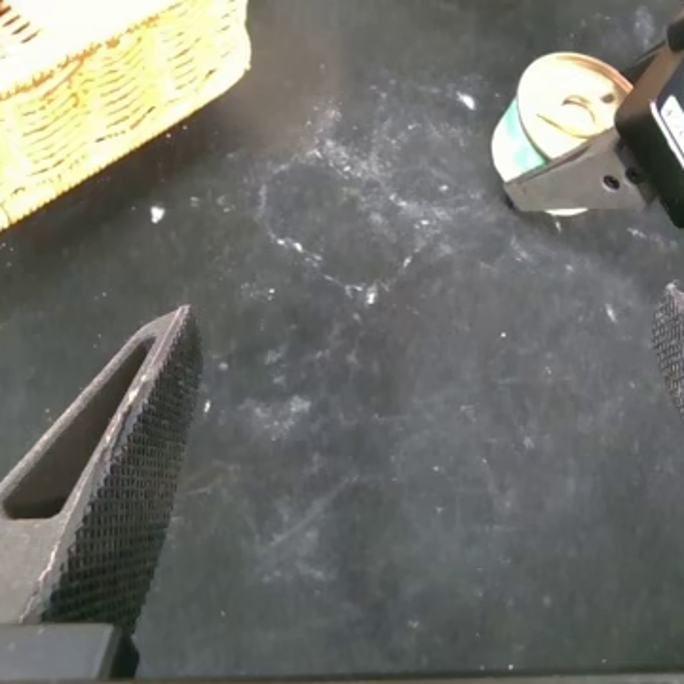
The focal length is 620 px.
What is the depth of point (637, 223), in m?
0.299
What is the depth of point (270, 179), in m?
0.260
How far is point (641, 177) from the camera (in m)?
0.220
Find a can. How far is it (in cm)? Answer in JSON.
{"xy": [572, 88], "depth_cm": 27.0}
